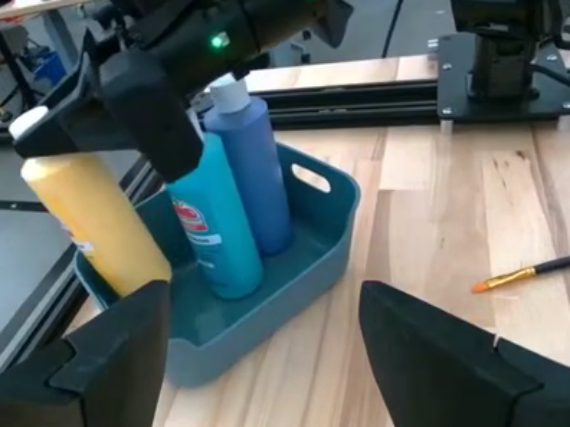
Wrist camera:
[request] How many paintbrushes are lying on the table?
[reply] One paintbrush
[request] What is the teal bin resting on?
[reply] The teal bin is on the wooden tabletop.
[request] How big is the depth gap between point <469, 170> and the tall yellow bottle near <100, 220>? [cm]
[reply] roughly 16.5 cm
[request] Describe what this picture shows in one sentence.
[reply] A black robot arm reaches over a teal bin of paint bottles on a wooden table, with a paintbrush lying off to the right.
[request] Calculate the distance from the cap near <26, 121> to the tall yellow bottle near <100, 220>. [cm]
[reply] roughly 7.9 cm
